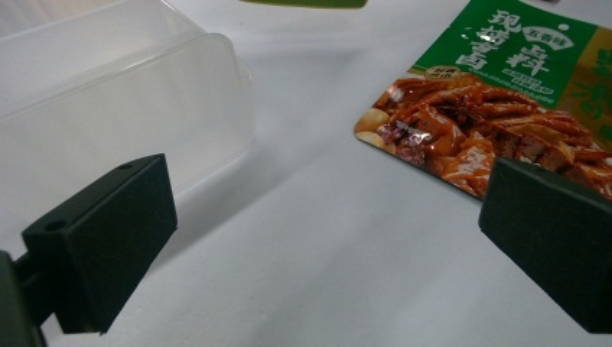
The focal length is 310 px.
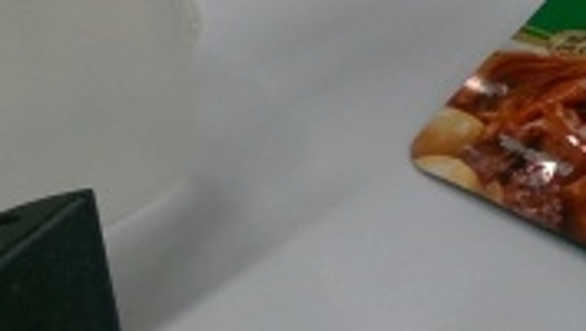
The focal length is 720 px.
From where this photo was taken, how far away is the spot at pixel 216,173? It's about 224 millimetres away.
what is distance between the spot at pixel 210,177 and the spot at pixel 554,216 Estimated: 104 millimetres.
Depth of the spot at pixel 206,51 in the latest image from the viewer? Maybe 270 millimetres.
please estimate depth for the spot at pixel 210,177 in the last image The depth is 223 millimetres.
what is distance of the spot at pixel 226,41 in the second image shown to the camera Estimated at 275 millimetres.
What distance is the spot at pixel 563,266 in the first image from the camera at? It's about 68 millimetres away.
